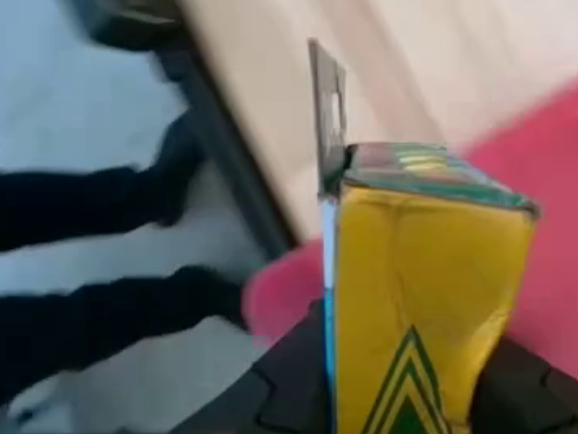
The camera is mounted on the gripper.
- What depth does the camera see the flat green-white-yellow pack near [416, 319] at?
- 6.9 centimetres.
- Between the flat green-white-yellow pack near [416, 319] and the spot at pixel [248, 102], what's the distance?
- 24.8 centimetres.
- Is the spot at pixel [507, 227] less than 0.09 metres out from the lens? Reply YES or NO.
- YES.
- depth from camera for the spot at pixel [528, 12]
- 23.4 centimetres.
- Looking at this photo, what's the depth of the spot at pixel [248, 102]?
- 30.1 centimetres.
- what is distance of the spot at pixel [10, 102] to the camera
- 155.0 centimetres.
